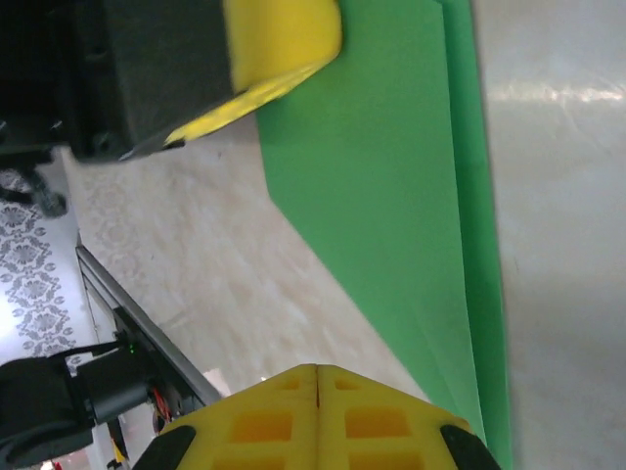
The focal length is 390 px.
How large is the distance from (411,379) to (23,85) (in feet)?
0.49

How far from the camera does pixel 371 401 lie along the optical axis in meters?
0.07

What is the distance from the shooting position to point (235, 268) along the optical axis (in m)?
0.21

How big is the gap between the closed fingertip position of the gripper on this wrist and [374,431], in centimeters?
2.4

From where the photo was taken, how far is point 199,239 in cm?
24.3

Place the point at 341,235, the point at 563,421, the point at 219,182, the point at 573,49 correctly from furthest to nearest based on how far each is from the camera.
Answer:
the point at 219,182 → the point at 341,235 → the point at 563,421 → the point at 573,49

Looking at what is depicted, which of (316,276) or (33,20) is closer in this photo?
(33,20)

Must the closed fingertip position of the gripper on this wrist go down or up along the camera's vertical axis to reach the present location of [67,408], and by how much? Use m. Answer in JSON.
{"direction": "down", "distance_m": 0.112}

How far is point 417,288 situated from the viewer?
12.3cm

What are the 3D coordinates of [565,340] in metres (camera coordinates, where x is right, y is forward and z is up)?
(0.062, 0.093, -0.025)

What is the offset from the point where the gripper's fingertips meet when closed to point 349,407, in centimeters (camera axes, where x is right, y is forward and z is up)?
(0.6, -2.3, 0.4)

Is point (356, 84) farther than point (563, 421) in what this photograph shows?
Yes

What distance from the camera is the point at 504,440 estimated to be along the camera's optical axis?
112mm

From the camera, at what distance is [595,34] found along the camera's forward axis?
75mm

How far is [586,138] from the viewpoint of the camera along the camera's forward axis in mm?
80

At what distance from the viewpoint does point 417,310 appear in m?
0.12

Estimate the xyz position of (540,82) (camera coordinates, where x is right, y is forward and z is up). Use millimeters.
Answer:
(50, 83, 34)

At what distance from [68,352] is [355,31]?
40.3 cm

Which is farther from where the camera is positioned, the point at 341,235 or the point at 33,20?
the point at 341,235

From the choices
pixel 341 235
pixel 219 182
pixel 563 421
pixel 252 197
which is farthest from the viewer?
pixel 219 182

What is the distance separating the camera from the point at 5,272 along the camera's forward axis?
0.56 meters

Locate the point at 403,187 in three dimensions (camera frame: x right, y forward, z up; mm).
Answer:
(27, 117, 16)

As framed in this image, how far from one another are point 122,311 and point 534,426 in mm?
451

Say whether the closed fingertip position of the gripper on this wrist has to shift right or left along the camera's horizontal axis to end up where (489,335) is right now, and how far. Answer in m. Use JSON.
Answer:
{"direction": "right", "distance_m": 0.049}

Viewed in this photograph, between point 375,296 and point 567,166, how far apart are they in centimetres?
7.4

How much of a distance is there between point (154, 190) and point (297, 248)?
165 millimetres
